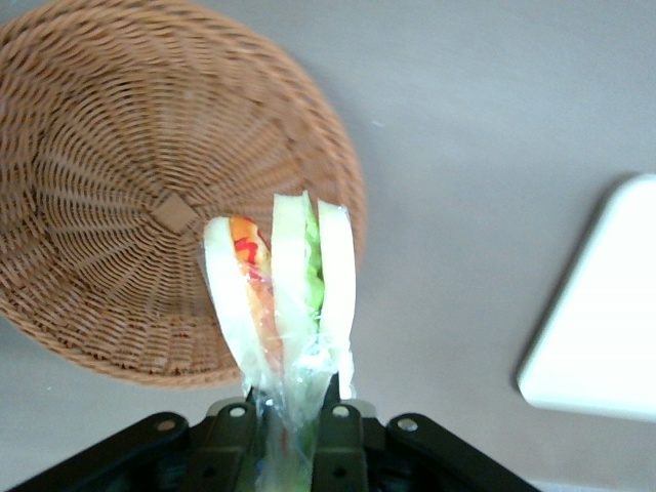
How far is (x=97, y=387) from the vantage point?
0.40 m

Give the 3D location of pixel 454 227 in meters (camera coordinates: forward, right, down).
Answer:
(0.364, 0.113, -0.022)

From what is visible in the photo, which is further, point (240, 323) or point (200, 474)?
point (240, 323)

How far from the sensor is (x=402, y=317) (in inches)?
15.73

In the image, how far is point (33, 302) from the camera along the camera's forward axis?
31.3 centimetres

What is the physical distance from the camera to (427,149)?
1.090 feet

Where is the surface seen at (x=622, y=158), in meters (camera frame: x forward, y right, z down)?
(0.351, 0.259, -0.083)

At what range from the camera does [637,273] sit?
395 mm

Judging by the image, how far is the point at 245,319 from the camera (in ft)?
0.43

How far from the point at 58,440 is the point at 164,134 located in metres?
0.36

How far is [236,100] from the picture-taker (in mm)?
291

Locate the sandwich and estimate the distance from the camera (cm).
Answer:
(282, 297), 13.3 cm

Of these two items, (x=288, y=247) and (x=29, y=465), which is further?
(x=29, y=465)

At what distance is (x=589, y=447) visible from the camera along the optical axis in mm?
506

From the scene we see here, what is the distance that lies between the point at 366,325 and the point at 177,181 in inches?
8.69

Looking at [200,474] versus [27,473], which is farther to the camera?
[27,473]

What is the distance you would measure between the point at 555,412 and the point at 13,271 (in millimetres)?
571

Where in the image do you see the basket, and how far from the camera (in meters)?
(114, 154), 0.300 meters

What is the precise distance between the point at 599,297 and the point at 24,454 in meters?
0.63
